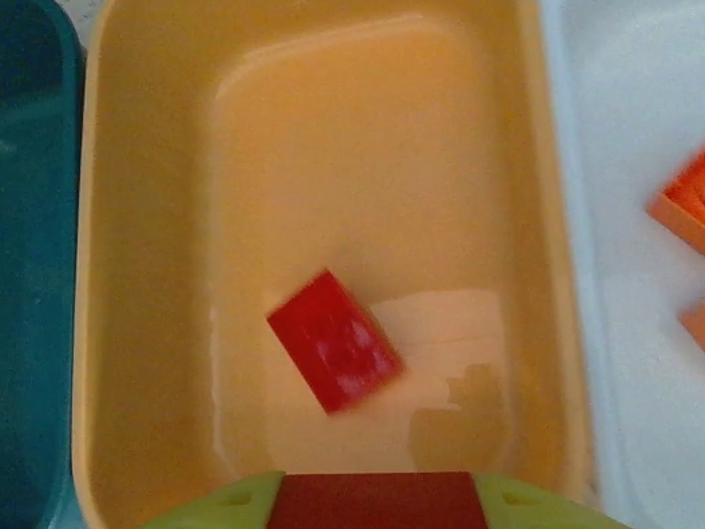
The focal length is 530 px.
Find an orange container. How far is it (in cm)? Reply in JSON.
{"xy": [284, 130], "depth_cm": 24.3}
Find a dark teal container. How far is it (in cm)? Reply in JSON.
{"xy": [14, 59], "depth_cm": 25.3}
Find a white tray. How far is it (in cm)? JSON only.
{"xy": [658, 63], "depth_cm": 20.7}
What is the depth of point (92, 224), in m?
0.186
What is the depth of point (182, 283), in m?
0.229
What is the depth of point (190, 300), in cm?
23.2
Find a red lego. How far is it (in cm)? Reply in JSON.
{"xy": [337, 347], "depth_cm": 19.7}
